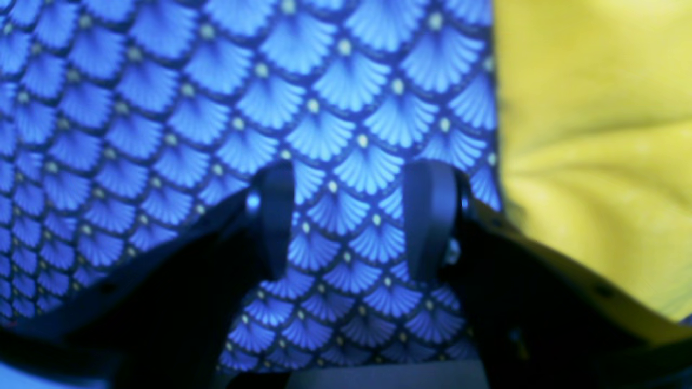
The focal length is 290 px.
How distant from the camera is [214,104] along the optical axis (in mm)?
144

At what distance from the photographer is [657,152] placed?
0.113m

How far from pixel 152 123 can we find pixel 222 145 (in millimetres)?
40

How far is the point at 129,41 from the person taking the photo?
0.140 m

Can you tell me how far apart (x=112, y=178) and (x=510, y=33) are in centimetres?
21.3

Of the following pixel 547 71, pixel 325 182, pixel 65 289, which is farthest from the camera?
pixel 65 289

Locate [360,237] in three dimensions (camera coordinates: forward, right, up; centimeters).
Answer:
(15.6, 0.5, -2.2)

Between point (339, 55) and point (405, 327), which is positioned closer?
point (339, 55)

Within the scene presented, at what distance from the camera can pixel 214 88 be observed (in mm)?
141

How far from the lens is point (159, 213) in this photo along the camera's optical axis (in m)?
0.172

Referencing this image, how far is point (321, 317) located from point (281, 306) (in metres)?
0.026

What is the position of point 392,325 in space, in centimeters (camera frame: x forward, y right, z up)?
(17.2, 2.4, -7.5)

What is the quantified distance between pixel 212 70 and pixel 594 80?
15.9 cm

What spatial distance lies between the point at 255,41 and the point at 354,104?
0.052 meters

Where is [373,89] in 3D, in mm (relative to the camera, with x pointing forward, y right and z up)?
(129, 10, 48)

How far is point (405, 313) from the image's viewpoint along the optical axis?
16.7 centimetres

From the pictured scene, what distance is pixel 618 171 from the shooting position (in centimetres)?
11.8

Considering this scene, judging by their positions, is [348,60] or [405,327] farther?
[405,327]

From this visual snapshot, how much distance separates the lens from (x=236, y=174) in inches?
6.12

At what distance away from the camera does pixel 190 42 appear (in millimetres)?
136

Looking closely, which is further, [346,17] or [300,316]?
[300,316]

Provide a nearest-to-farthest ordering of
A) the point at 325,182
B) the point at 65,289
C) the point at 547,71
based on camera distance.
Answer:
the point at 547,71, the point at 325,182, the point at 65,289

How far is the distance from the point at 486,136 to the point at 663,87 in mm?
60
